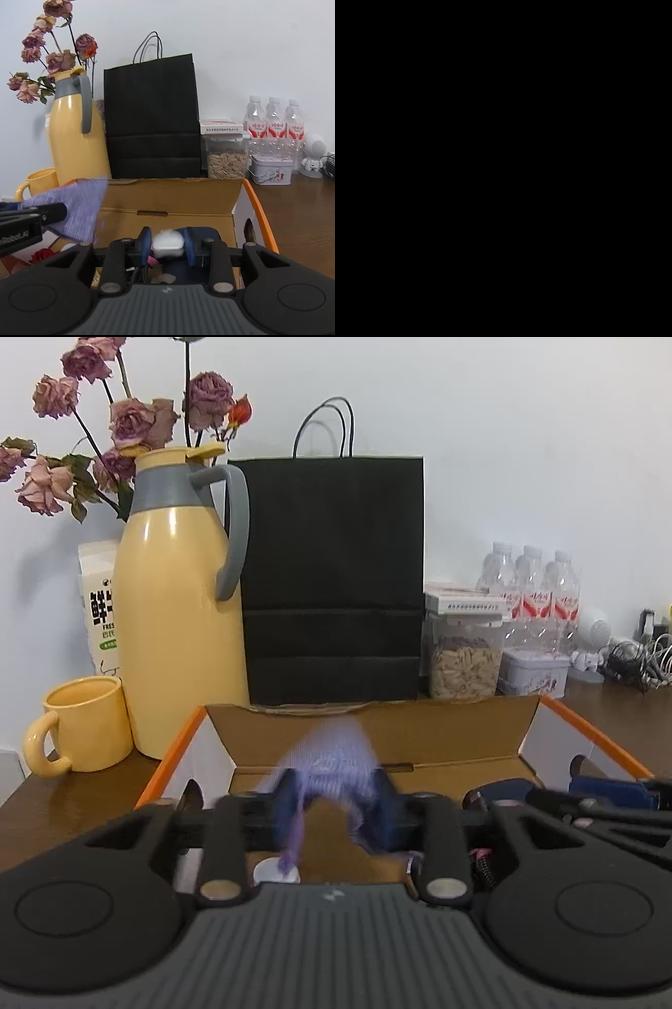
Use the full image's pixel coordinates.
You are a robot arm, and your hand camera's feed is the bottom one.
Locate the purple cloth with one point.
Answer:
(332,766)

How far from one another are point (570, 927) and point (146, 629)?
1.194 ft

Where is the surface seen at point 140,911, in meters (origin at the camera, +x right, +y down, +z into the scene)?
(-0.032, 0.039, 0.048)

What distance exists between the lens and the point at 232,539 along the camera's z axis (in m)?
0.311

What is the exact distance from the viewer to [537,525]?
0.573 meters

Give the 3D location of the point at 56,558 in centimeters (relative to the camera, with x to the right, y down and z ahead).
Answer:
(-49.0, -20.5, 52.7)

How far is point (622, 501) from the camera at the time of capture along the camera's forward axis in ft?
1.837

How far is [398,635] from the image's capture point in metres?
0.496

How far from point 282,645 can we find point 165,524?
225 mm

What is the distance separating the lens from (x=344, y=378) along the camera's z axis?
18.91 inches

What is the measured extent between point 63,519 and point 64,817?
1.707 feet

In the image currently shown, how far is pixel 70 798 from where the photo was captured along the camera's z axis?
0.289 meters

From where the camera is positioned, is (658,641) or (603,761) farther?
(658,641)

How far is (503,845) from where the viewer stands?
3.02 inches

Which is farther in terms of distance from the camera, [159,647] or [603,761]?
[159,647]

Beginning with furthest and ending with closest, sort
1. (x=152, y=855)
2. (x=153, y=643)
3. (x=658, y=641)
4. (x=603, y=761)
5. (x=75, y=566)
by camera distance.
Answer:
(x=658, y=641)
(x=75, y=566)
(x=153, y=643)
(x=603, y=761)
(x=152, y=855)

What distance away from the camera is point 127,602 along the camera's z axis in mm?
323

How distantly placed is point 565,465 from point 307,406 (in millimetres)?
466
